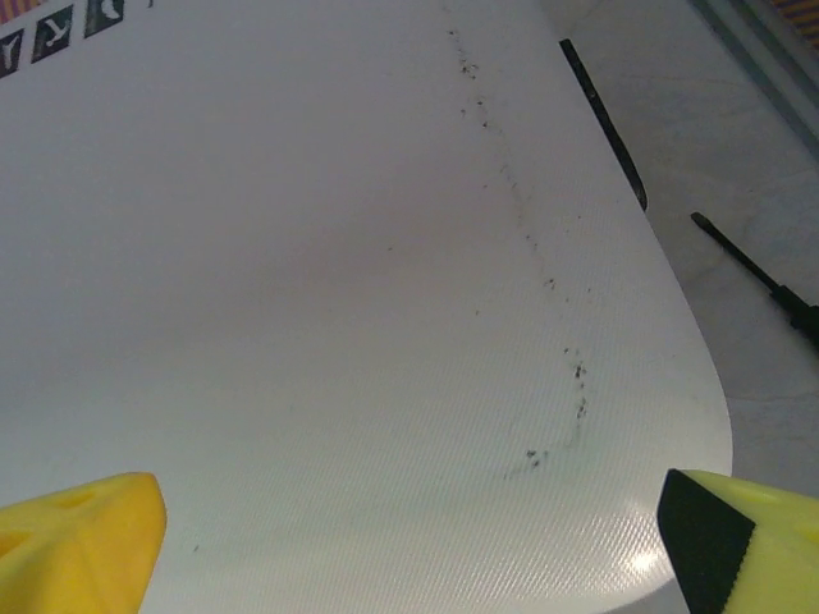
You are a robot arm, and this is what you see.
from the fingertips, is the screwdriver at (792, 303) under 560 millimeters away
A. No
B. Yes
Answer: B.
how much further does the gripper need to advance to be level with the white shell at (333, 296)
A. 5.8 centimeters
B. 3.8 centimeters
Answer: A.
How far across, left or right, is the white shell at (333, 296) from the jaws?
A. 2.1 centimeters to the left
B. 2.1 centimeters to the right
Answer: A.
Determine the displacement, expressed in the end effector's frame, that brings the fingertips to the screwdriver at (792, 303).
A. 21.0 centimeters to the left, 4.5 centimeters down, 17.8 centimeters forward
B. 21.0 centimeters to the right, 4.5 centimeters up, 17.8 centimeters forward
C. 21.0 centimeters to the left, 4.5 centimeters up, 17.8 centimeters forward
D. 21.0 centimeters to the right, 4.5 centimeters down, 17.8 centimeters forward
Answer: D.
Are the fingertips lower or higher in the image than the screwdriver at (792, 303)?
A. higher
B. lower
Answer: B.
